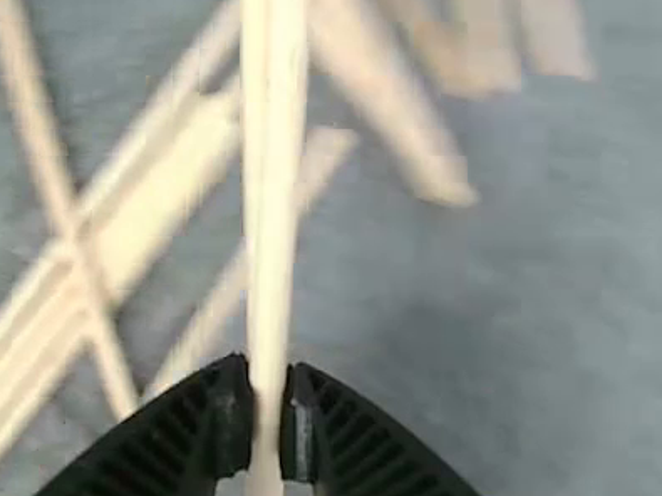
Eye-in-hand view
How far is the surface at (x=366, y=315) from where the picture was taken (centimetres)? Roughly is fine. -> 24
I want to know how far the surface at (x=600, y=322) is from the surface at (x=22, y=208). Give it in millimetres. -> 195
